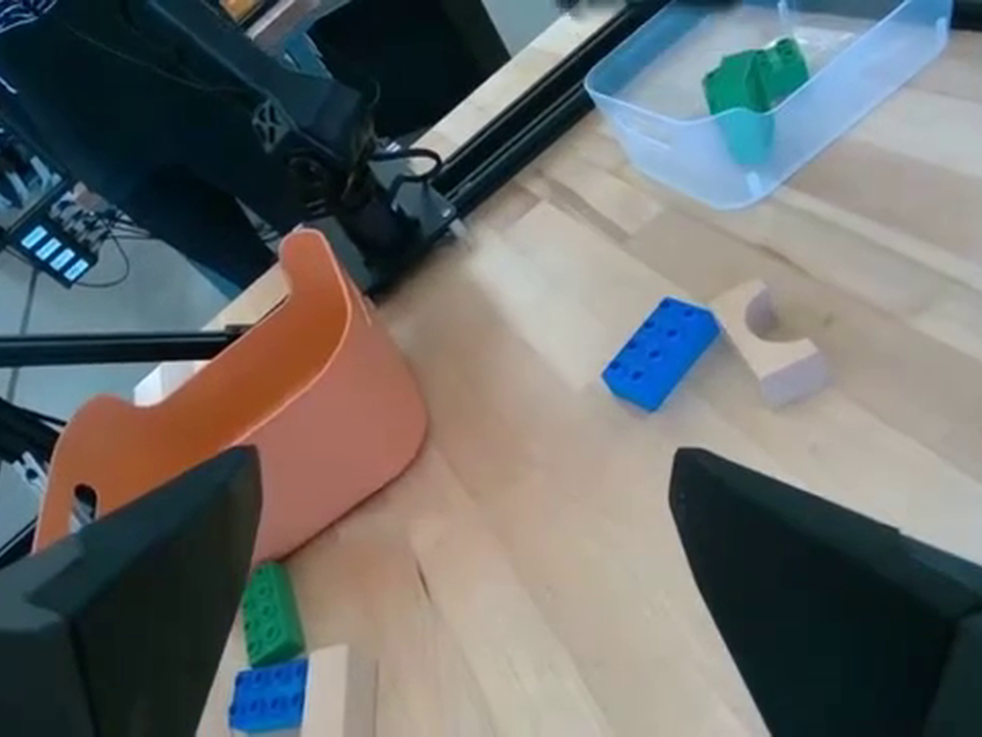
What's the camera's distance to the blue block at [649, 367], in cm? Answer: Approx. 37.1 cm.
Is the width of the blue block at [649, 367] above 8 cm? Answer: No.
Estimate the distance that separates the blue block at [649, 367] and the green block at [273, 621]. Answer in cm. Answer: Approx. 27.7 cm.
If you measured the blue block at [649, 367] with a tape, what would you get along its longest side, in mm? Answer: Approx. 67 mm.
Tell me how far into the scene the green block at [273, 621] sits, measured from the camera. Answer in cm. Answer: Approx. 41.6 cm.
